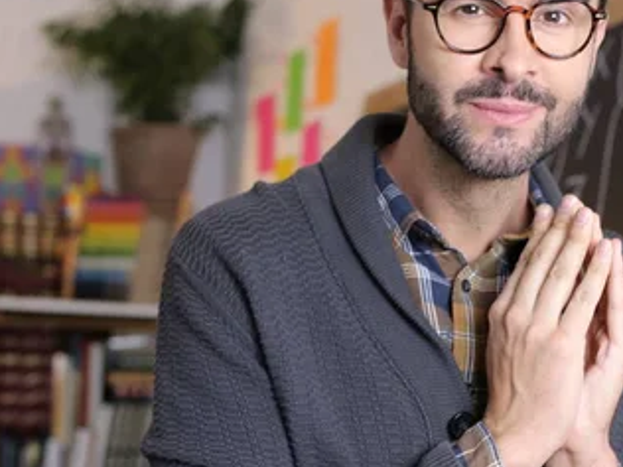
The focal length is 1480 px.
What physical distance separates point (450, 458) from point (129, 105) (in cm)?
387

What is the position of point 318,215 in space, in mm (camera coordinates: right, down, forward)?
(7, -17, 1447)

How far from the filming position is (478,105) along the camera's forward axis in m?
1.35

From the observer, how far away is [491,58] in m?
1.35

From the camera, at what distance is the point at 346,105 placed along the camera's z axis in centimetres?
421

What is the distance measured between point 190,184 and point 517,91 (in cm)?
386

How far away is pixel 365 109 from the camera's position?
4.02 meters

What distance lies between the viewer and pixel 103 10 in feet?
16.7

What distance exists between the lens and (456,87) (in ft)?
4.46

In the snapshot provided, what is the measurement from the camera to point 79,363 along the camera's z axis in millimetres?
4253

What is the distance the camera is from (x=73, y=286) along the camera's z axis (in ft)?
14.5

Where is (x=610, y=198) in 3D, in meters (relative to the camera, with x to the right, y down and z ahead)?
(0.56, -0.07, 2.76)

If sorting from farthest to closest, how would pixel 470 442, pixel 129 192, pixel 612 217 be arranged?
pixel 129 192
pixel 612 217
pixel 470 442

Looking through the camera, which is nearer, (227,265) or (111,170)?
(227,265)

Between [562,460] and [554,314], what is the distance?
0.43 feet

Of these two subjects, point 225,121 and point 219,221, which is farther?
point 225,121

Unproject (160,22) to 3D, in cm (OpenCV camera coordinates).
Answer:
(-50, -70, 494)

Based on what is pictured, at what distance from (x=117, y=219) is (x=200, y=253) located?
3099mm

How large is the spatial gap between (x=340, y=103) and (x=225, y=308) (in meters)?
2.92

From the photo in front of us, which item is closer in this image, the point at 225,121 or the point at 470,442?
the point at 470,442

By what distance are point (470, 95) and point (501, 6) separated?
87 millimetres

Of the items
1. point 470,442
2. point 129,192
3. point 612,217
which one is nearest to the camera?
point 470,442

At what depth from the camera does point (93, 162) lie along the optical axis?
16.9 feet
